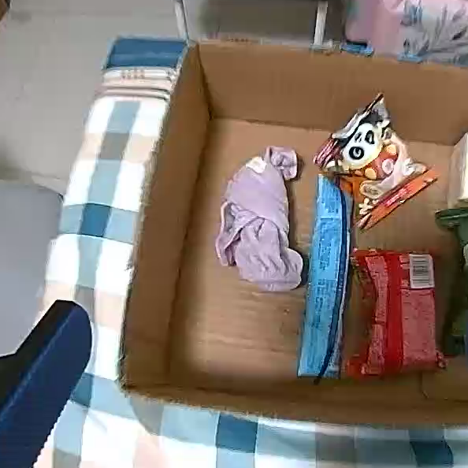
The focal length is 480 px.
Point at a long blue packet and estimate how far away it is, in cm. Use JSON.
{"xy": [325, 276], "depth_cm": 35.6}
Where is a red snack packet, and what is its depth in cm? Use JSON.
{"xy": [394, 311], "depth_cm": 34.5}
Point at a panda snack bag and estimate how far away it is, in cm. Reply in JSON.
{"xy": [370, 157], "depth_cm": 37.4}
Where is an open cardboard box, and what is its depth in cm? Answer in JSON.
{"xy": [157, 228], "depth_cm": 32.0}
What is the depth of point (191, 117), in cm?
37.5
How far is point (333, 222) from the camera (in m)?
0.37
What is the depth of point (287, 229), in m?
0.37
